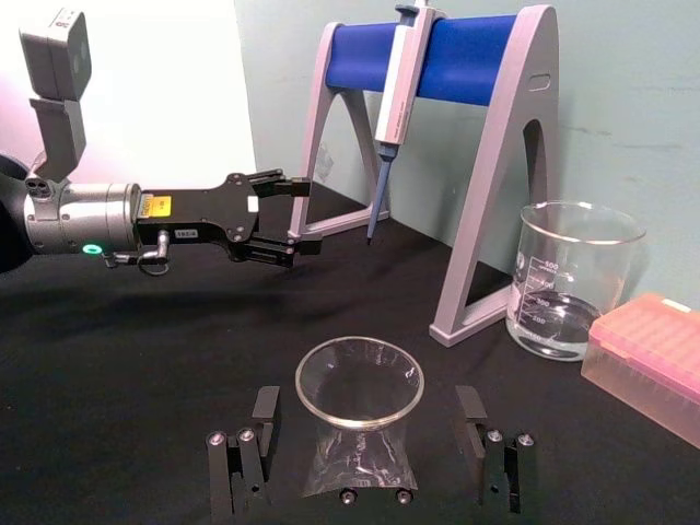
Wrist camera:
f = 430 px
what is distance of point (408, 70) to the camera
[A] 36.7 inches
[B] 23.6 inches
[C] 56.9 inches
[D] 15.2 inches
[D]
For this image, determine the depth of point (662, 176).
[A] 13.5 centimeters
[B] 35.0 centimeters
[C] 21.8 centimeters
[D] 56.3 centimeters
[B]
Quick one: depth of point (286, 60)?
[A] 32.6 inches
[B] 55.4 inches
[A]
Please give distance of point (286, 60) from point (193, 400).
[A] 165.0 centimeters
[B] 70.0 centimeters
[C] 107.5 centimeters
[B]
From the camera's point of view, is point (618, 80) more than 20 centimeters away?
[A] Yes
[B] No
[A]
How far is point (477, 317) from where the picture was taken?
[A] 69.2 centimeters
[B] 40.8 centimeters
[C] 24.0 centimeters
[B]
